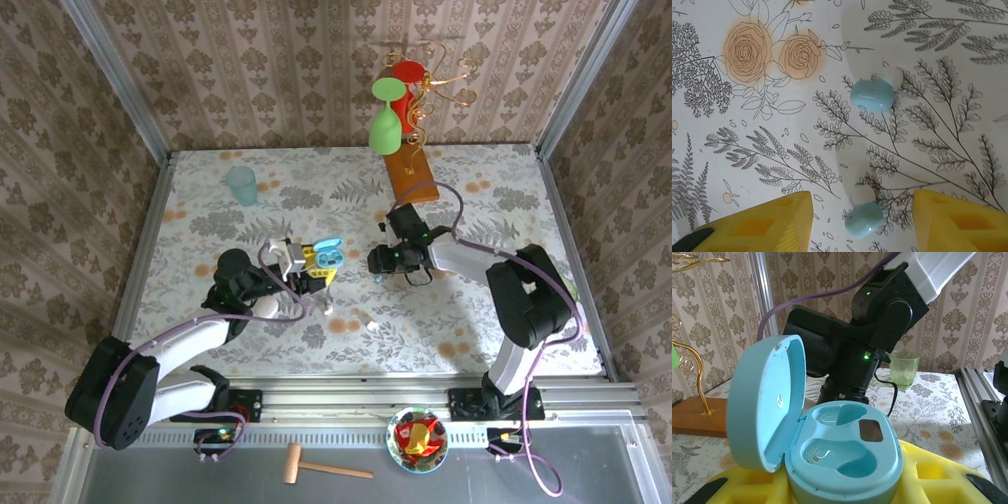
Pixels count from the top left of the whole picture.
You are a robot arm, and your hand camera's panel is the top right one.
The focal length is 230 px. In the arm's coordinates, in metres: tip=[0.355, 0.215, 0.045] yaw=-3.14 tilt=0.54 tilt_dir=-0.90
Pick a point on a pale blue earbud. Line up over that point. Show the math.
Pale blue earbud: pixel (864, 217)
Spot straight below the gripper: (882, 179)
Error right in the picture ≈ -0.006 m
Error up in the picture ≈ -0.016 m
Picture right, in the arm's axes = (cos(yaw), sin(yaw)) = (cos(-3.14), sin(-3.14)) = (-1.000, -0.002)
Picture up, in the arm's axes = (-sin(yaw), cos(yaw)) = (0.002, -1.000)
Move = error right × picture right + error up × picture up = -0.006 × (-1.000, -0.002) + (-0.016) × (0.002, -1.000) = (0.006, 0.016) m
Target = tip + move = (0.355, 0.215) + (0.006, 0.016) = (0.361, 0.231) m
Distance to move = √(0.006² + 0.016²) = 0.017 m
Lined up before the move (within 0.02 m)? 0.017 < 0.02, so yes
